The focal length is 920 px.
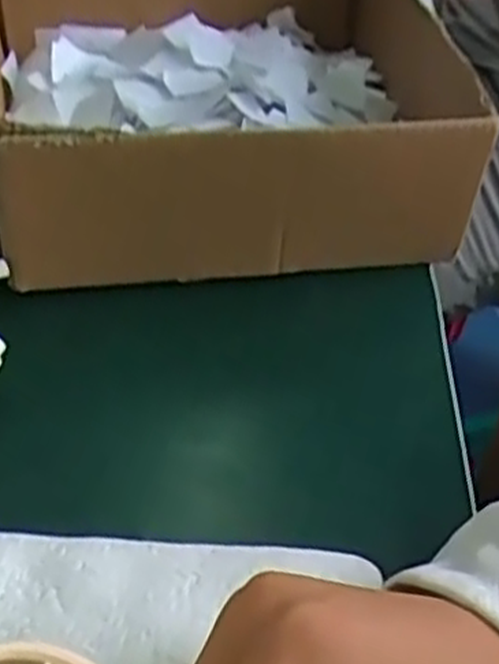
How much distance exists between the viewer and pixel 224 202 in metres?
0.37

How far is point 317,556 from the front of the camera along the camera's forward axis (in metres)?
0.29

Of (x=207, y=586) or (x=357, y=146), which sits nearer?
(x=207, y=586)

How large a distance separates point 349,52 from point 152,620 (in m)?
0.33

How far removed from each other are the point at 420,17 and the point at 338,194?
0.12 metres

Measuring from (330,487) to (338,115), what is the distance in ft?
0.62

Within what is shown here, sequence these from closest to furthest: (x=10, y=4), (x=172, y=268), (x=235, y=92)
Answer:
1. (x=172, y=268)
2. (x=235, y=92)
3. (x=10, y=4)

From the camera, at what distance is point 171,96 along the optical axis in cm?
43.1

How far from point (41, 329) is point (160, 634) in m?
0.16

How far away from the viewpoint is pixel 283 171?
1.196 feet

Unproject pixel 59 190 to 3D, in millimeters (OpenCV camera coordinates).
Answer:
(-71, -52, 349)

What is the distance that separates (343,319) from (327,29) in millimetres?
192

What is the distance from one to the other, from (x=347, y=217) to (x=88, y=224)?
0.11 meters

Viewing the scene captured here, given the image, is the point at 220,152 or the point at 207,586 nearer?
the point at 207,586

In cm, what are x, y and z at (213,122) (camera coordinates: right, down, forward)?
(-1.6, -9.4, 42.6)

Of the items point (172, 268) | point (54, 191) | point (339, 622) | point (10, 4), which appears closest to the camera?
point (339, 622)

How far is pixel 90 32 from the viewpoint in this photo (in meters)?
0.49

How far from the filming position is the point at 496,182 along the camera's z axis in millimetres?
759

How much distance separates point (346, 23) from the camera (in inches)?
19.86

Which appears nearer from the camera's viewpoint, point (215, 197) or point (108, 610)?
point (108, 610)

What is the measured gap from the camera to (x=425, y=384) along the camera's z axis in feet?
1.15

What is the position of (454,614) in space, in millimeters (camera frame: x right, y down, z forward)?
(51, 70, 223)

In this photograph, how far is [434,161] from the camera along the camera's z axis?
0.38m
